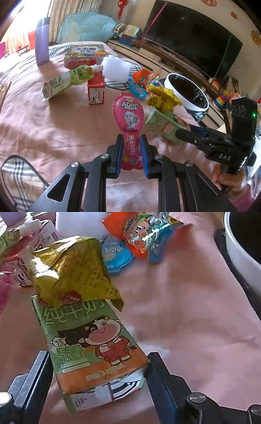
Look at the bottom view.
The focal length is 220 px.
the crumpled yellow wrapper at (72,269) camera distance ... 12 centimeters
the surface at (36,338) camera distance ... 18 centimeters
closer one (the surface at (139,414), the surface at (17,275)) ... the surface at (139,414)
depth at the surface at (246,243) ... 21 centimeters
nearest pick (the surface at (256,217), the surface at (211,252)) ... the surface at (211,252)
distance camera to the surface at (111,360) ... 11 centimeters
